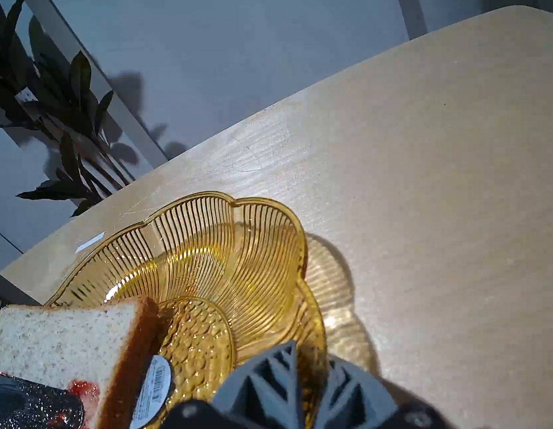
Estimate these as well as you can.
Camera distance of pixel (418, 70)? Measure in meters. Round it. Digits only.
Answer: 0.27
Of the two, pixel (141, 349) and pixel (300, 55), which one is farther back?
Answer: pixel (300, 55)
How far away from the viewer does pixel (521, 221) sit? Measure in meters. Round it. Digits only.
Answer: 0.12
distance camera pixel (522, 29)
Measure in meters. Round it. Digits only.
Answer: 0.25
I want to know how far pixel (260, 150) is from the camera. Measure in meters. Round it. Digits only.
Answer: 0.30
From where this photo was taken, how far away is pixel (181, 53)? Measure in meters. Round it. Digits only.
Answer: 1.51
